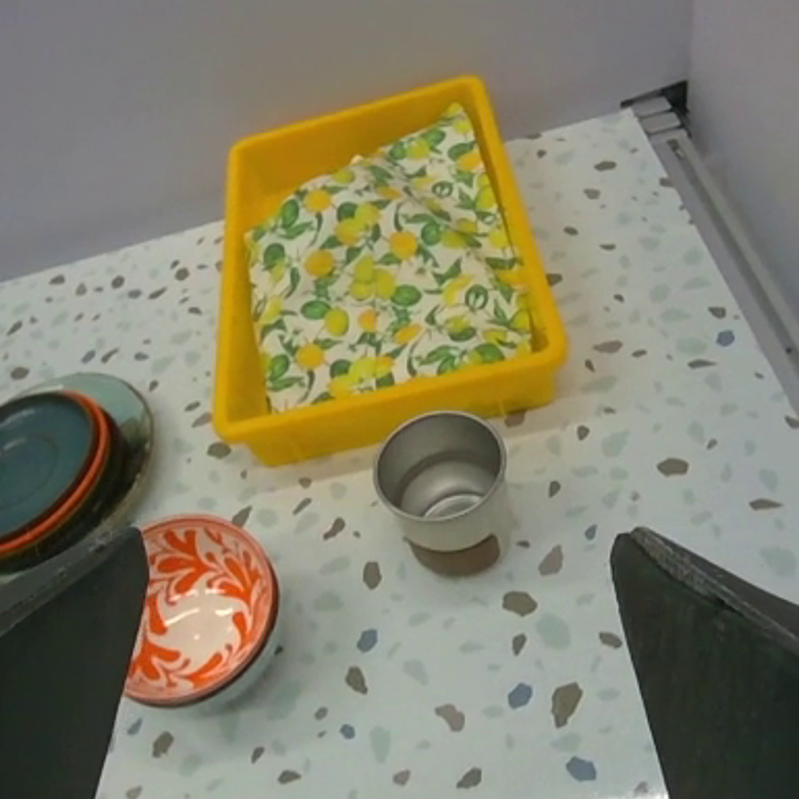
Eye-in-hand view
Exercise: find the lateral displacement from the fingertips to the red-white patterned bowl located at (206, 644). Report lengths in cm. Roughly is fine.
left: 11 cm
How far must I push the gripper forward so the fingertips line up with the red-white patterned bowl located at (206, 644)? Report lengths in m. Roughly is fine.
0.14 m
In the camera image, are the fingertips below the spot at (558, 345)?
yes
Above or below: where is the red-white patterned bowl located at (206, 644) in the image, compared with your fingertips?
below
